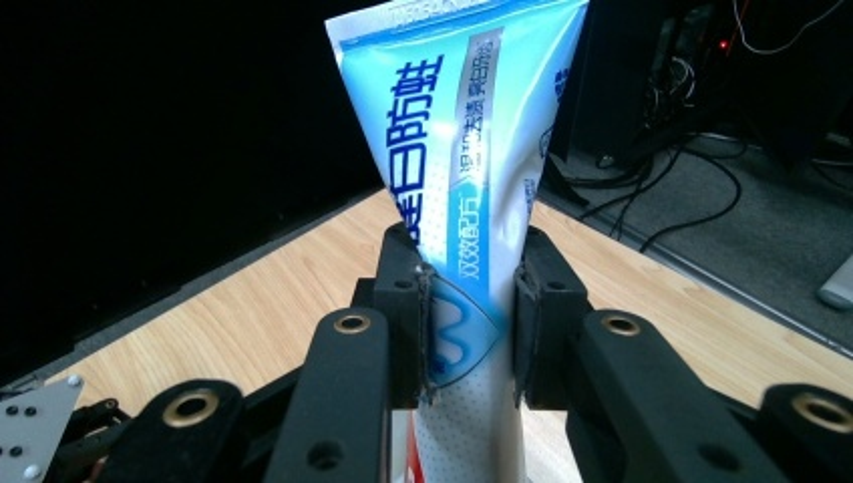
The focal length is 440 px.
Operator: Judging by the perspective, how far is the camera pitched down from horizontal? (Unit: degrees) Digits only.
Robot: 43
